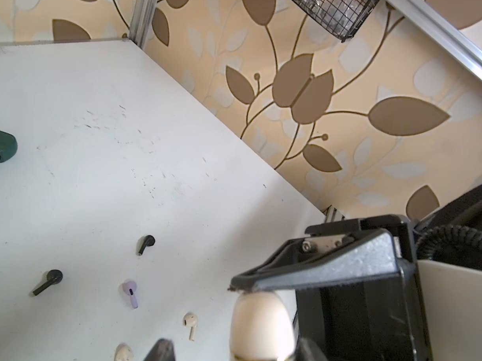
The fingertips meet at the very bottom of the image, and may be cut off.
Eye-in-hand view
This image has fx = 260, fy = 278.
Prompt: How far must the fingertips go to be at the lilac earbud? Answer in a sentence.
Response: The Euclidean distance from the gripper fingertips to the lilac earbud is 285 millimetres.

